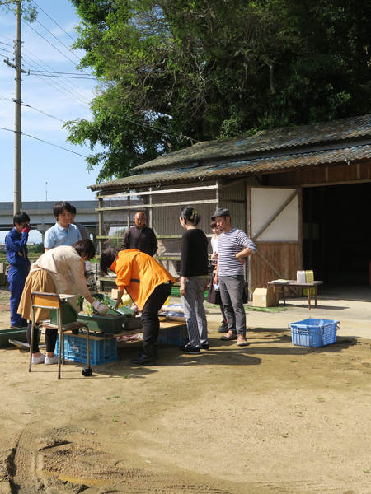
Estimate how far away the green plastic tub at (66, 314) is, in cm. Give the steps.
Opposite edges: (49, 313), (77, 313)
Actual size ≈ 30.1 cm
Size in the image = 77 − 49 = 28 px
Focal length ≈ 500 px
Depth = focal length × actual size ÷ size in the image = 500 × 30.1 ÷ 28 = 537.5 cm
